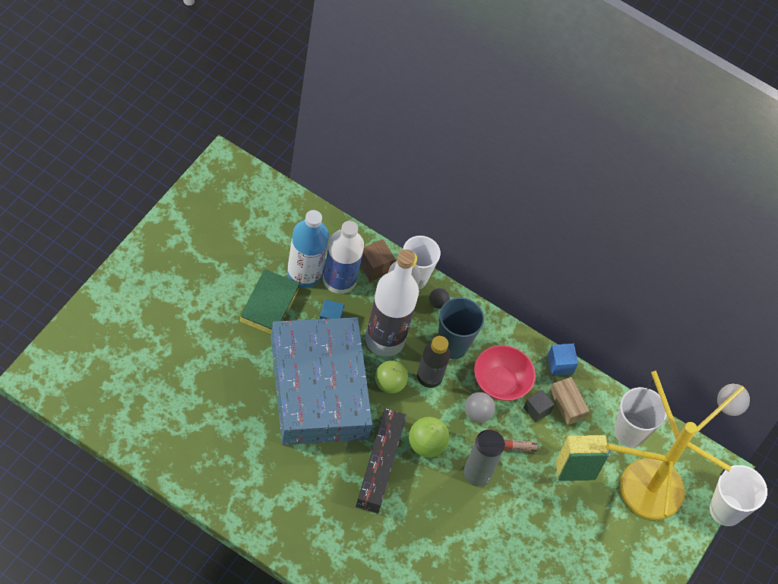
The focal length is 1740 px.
0.4 ft of clearance, enough for the sponge at <269, 301>?

yes

How far from the camera would you say the sponge at <269, 301> is (feet)? Round it. Answer in a sentence.

From the lens, the sponge at <269, 301> is about 11 ft away.

What's the depth of the can in this frame (feet)? Round it. Answer in a sentence.

The z-distance from the camera to the can is 10 ft.

